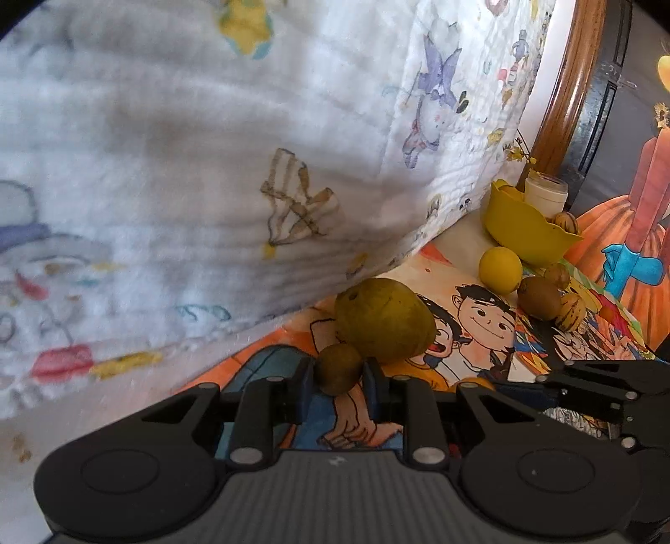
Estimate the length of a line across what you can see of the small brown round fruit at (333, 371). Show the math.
Actual span ~ 2.5 cm
Opposite edges: (319, 387), (356, 349)
Span in the image = sqrt((356 - 319)**2 + (387 - 349)**2) = 53 px
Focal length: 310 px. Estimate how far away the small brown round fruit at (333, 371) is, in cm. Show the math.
Depth = focal length * actual span / span in the image = 310 * 2.5 / 53 = 14.6 cm
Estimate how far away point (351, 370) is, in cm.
14.0
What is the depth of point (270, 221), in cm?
8.6
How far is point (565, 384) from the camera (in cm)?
13.9
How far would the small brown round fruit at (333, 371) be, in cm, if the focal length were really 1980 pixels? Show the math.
Depth = focal length * actual span / span in the image = 1980 * 2.5 / 53 = 93.4 cm
